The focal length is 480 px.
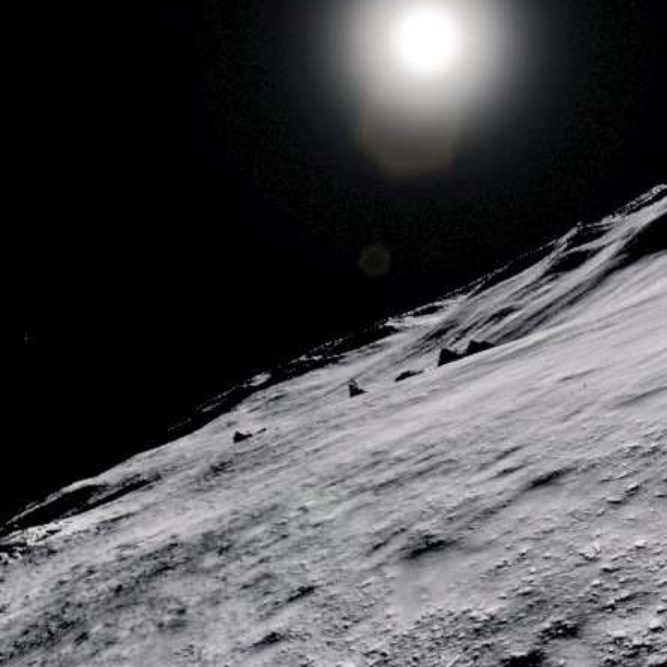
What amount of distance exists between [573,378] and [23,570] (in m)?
39.5

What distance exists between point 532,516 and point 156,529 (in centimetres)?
2365

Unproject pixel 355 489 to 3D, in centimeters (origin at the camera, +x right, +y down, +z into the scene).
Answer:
(61, 392, 1212)

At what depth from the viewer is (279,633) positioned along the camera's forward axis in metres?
6.47

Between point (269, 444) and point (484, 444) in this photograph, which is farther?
point (269, 444)

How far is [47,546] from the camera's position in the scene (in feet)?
132

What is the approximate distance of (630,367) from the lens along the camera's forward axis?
935cm

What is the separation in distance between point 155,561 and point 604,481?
16.3 m

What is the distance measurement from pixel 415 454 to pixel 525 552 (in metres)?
7.44

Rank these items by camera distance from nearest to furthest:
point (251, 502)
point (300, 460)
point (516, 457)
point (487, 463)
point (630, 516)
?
point (630, 516), point (516, 457), point (487, 463), point (251, 502), point (300, 460)

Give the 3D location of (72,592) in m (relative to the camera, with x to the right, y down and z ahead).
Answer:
(-10.01, 10.06, 19.48)

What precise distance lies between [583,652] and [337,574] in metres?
4.59

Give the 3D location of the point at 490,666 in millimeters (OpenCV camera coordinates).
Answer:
(1219, 2556, 3687)

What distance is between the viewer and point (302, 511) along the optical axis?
1289 cm

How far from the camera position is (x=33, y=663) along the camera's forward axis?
12.3m

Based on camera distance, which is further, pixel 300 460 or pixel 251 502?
pixel 300 460

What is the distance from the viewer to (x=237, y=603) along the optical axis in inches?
340

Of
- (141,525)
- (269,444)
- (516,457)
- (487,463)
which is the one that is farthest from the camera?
(269,444)

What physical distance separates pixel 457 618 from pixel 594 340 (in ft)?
44.0

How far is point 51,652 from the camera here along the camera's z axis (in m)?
12.4

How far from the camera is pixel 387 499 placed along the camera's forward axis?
9.75 m

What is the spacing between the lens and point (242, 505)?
19.2 meters

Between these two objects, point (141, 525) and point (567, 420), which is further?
point (141, 525)
